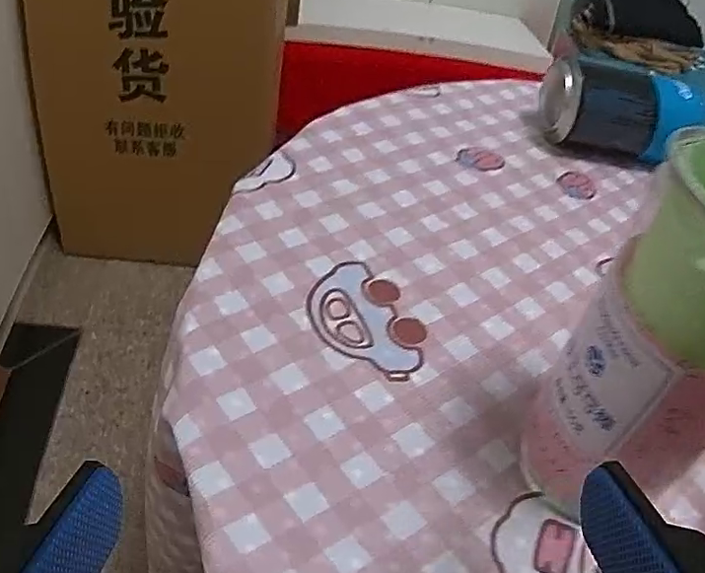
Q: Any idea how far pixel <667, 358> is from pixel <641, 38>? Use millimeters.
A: 1532 mm
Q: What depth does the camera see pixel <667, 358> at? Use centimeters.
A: 15.0 cm
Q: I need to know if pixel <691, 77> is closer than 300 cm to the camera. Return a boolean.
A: True
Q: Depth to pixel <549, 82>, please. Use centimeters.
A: 39.7 cm
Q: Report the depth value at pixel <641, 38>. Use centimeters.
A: 135.8 cm
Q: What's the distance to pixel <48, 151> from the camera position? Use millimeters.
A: 1059 mm
